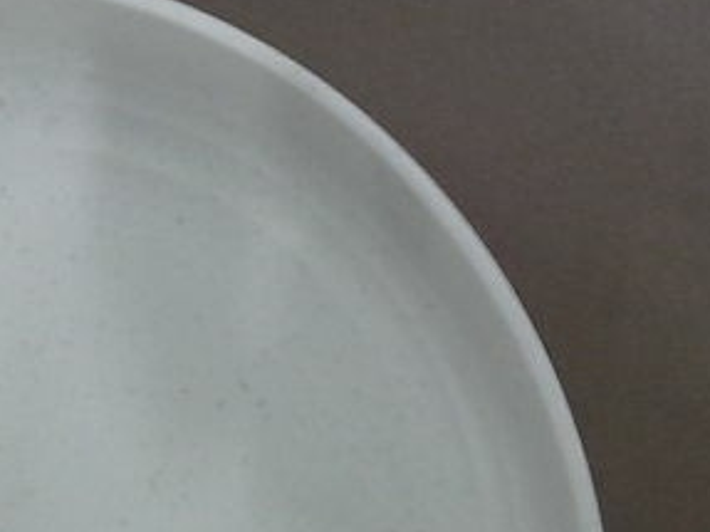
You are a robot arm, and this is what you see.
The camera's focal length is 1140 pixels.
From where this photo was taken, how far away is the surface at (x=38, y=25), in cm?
18.7 cm
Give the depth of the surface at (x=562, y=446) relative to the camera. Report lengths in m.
0.172 m
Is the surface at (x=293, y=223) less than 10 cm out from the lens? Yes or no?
no
